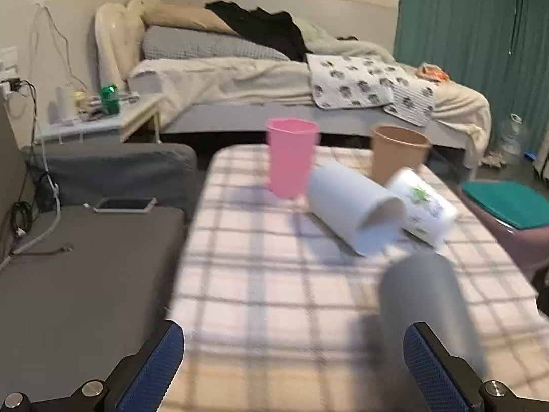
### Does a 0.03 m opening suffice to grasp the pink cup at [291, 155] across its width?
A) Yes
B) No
B) No

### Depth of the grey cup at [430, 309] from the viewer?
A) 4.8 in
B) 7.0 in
B) 7.0 in

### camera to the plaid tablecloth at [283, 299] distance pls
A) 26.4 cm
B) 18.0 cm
A) 26.4 cm

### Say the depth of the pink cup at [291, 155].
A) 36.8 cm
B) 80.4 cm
A) 36.8 cm

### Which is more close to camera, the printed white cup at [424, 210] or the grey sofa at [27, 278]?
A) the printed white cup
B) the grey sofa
A) the printed white cup

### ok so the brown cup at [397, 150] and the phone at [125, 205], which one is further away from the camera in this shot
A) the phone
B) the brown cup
A) the phone

